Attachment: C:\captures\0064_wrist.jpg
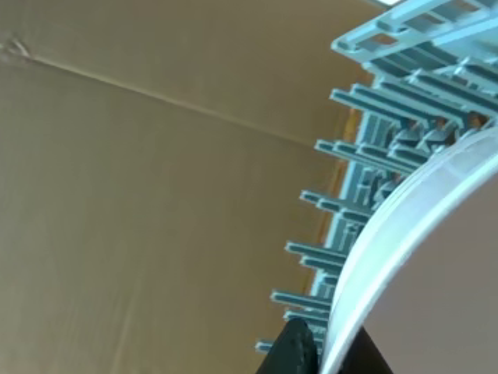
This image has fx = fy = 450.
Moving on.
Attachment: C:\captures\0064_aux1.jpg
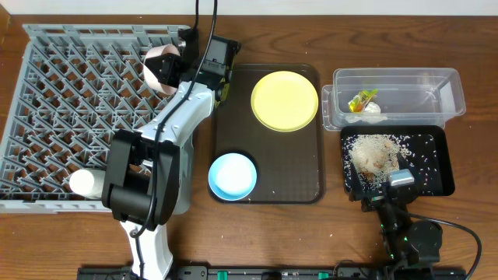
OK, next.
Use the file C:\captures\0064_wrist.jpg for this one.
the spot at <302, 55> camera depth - 61 cm
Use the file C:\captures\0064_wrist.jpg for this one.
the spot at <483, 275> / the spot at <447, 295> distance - 1 cm
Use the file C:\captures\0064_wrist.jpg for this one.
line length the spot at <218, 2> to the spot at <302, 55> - 13 cm
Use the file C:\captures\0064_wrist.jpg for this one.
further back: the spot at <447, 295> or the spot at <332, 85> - the spot at <332, 85>
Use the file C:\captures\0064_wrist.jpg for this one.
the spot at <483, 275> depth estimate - 11 cm
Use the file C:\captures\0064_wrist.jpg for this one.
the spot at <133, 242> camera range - 60 cm
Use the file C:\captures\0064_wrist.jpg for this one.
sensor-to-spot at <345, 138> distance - 63 cm
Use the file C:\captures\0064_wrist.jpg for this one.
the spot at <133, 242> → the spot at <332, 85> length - 33 cm
